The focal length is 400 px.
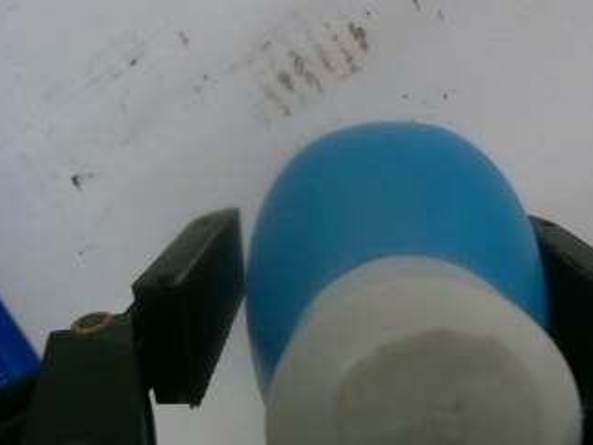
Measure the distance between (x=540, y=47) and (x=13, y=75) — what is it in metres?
0.289

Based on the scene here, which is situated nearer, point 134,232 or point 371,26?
point 371,26

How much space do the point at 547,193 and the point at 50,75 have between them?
28.4 cm

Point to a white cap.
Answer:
(419,362)

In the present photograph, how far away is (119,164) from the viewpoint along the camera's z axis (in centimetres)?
23.9

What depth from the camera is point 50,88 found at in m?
0.238

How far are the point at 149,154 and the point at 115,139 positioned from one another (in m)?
0.021

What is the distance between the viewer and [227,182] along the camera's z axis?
232mm

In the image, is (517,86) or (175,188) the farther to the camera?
(175,188)

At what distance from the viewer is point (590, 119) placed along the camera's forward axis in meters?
0.198

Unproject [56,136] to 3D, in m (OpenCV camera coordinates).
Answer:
(-0.137, -0.050, 0.242)

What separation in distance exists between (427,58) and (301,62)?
0.219 ft

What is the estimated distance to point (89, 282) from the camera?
25.3 cm

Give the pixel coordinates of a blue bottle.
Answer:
[391,206]

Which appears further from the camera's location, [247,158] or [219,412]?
[219,412]

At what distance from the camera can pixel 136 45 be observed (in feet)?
0.747

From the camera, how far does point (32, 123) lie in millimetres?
243

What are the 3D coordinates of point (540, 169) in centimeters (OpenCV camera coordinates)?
(13.1, -2.8, 20.6)

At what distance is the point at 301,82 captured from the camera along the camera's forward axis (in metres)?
0.218
